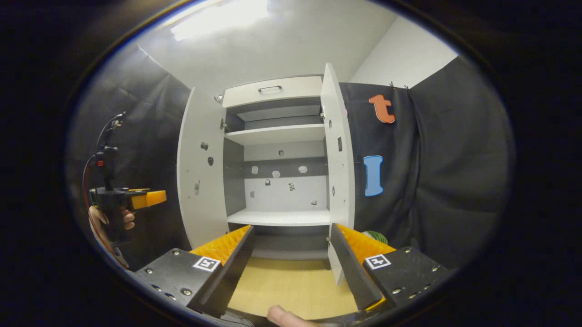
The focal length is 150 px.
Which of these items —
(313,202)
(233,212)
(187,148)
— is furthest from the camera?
(313,202)

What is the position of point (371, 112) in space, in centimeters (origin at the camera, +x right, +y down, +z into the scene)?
(59.0, -45.9, 89.4)

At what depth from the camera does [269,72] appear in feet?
6.867

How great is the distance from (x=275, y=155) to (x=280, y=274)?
78.1 cm

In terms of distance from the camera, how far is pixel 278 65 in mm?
1947

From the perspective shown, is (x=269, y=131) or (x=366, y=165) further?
(x=366, y=165)

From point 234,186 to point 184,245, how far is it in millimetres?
630

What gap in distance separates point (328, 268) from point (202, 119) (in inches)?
38.53

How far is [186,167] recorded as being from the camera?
0.376 m

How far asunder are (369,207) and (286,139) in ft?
2.481

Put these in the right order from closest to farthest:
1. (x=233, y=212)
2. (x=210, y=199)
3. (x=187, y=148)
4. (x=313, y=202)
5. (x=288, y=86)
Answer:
(x=187, y=148), (x=210, y=199), (x=288, y=86), (x=233, y=212), (x=313, y=202)

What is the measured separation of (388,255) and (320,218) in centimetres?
59.6

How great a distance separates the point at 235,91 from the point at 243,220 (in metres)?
0.718

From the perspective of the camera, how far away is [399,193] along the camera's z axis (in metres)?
0.822

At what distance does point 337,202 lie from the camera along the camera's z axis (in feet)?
1.348

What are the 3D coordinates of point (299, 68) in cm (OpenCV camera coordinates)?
(14.5, -203.6, 205.7)

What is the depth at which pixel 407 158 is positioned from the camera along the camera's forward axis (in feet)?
2.658

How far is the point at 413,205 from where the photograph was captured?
31.50 inches

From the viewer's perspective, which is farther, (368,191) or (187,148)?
(368,191)

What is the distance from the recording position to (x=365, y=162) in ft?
2.902

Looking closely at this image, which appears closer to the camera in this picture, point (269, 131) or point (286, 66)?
point (269, 131)

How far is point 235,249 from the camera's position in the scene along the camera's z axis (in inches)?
3.90

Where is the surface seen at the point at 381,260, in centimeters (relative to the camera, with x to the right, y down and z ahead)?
(6.1, 7.2, 6.4)
